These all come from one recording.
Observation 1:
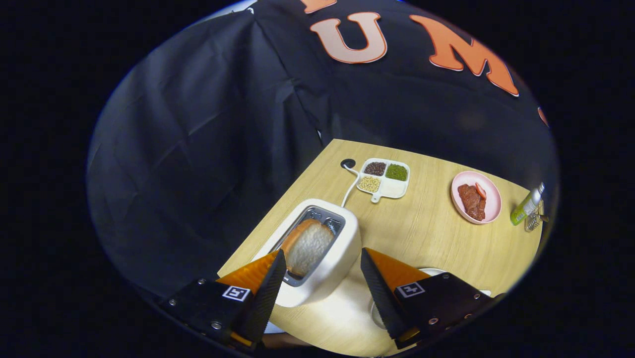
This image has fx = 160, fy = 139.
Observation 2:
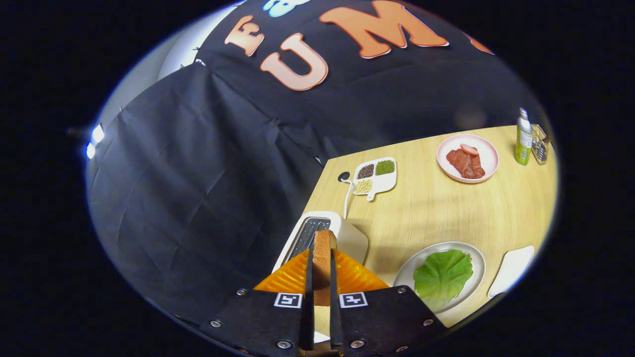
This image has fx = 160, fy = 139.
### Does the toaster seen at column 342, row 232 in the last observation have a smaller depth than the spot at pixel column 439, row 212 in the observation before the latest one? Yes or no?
yes

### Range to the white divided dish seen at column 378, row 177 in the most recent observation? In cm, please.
52.7 cm

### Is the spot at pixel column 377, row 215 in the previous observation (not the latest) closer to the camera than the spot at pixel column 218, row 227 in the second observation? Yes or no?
yes

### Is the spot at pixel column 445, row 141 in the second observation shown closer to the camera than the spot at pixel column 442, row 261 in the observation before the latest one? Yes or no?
no

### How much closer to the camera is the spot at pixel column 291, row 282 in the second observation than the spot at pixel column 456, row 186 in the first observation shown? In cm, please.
30.4 cm

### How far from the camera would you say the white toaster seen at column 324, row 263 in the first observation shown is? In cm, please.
20.3 cm

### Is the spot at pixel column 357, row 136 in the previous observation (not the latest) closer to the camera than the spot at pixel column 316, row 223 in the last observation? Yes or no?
no

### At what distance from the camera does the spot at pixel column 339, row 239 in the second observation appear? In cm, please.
28.0 cm

